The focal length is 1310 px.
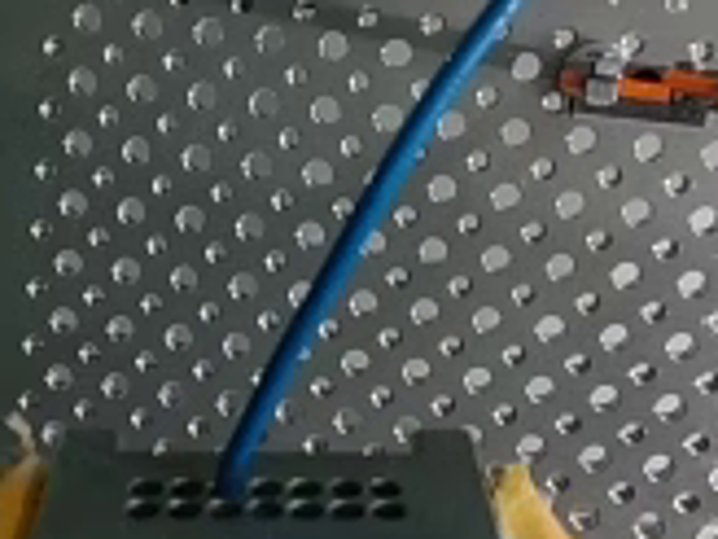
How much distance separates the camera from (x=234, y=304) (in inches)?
17.04

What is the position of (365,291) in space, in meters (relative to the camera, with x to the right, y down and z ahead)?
(0.002, 0.007, 0.431)

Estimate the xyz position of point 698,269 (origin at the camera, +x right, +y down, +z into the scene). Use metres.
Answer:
(0.105, 0.000, 0.420)

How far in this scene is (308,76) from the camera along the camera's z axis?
16.56 inches

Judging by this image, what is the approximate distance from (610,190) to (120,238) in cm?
15.8

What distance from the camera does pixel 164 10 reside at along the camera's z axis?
16.50 inches

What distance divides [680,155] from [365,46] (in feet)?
0.34

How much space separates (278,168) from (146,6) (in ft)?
0.22

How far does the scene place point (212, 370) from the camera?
0.44 meters

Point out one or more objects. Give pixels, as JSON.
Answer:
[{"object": "blue cable", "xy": [391, 177]}, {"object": "grey connector", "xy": [264, 523]}, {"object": "orange-tipped clip", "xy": [667, 94]}]

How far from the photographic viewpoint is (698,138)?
41.4cm

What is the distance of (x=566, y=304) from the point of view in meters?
0.42

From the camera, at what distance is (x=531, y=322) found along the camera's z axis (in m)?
0.43

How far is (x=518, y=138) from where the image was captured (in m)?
0.42

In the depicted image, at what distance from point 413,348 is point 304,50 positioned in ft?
0.33

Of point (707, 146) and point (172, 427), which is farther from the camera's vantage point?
point (172, 427)
